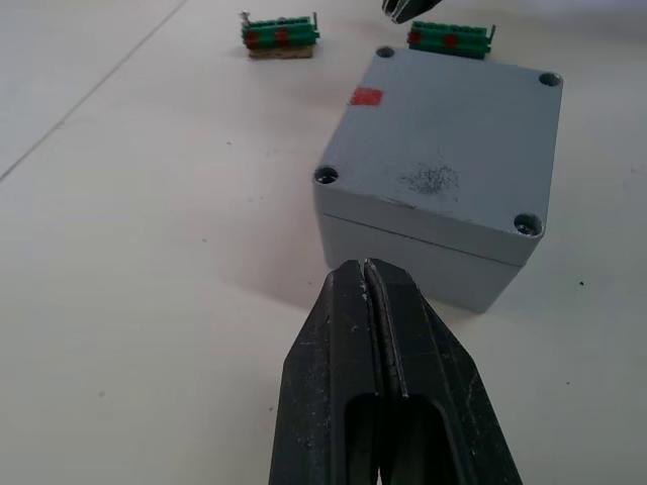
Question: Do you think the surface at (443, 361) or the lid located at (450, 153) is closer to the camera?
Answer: the surface at (443, 361)

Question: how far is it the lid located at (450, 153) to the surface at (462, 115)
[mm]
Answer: 19 millimetres

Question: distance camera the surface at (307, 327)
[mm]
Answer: 72 millimetres

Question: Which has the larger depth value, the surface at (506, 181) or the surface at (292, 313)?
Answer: the surface at (292, 313)

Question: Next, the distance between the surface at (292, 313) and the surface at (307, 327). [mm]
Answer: 92 millimetres

